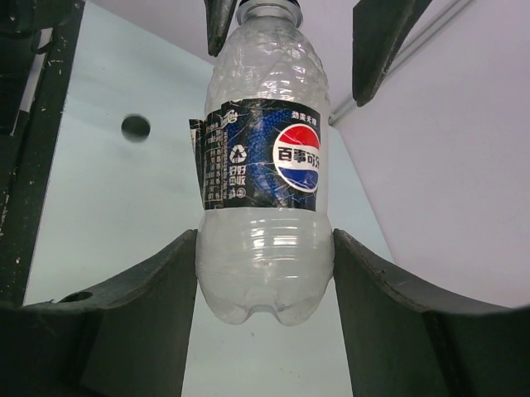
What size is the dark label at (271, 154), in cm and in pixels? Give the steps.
Real size ≈ 5.1 cm
Opposite edges: (195, 154), (318, 155)
Size in pixels = √((318 − 195)² + (155 − 154)²) = 123 px
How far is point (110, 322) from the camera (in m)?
0.06
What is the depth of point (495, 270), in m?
0.61
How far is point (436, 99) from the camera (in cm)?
77.0
